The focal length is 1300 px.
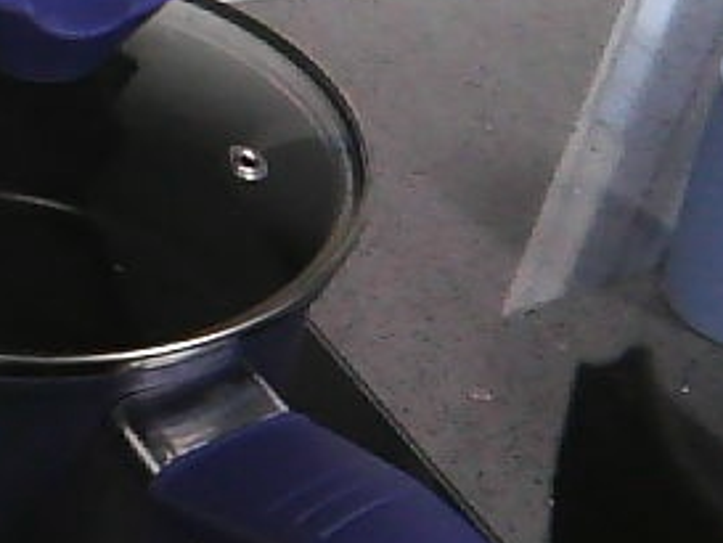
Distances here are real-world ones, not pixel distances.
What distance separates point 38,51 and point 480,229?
12.95 inches

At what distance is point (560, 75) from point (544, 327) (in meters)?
0.207

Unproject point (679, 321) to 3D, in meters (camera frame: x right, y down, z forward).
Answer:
(0.129, 0.019, 0.556)

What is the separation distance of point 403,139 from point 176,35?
278 millimetres

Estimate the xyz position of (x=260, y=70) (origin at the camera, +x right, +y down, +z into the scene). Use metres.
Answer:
(-0.027, -0.053, 0.344)

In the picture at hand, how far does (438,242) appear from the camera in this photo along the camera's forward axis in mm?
559

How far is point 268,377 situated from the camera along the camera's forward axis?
11.30 inches

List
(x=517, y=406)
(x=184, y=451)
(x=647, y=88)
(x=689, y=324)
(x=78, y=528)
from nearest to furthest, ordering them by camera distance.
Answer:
1. (x=184, y=451)
2. (x=78, y=528)
3. (x=517, y=406)
4. (x=689, y=324)
5. (x=647, y=88)

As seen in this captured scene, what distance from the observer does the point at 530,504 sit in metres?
0.459

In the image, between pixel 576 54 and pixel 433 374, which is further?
pixel 576 54

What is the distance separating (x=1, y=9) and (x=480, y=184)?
368 mm

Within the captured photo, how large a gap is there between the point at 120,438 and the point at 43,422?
0.016m

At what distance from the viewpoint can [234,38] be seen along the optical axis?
348 mm

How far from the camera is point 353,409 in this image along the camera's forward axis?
1.514ft

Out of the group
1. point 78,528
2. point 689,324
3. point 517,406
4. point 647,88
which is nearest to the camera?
point 78,528

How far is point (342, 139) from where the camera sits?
32.6cm

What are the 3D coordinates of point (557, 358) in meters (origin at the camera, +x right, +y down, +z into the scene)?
(0.074, 0.032, 0.520)

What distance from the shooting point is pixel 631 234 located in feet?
1.964

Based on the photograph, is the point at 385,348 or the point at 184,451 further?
the point at 385,348

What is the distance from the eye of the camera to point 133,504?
28.2cm

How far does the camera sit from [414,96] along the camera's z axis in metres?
0.643

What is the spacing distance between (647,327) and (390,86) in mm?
178

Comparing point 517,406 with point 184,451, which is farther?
point 517,406
